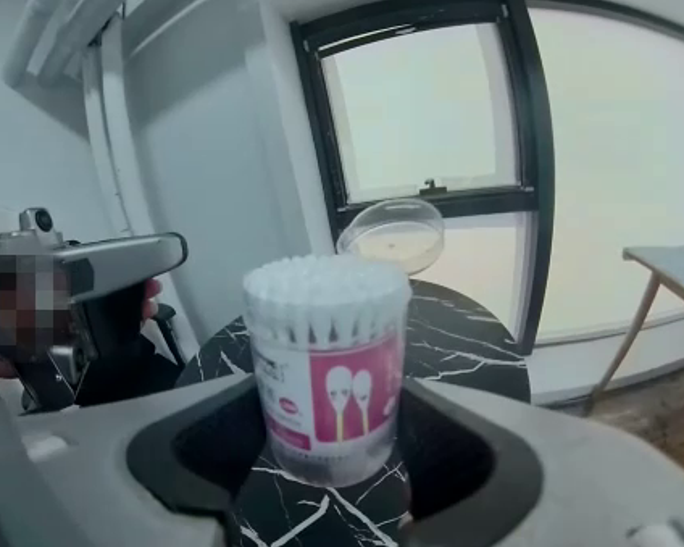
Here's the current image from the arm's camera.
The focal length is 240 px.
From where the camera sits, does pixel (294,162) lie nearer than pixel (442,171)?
yes

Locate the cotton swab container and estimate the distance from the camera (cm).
(329,359), 6.2 centimeters

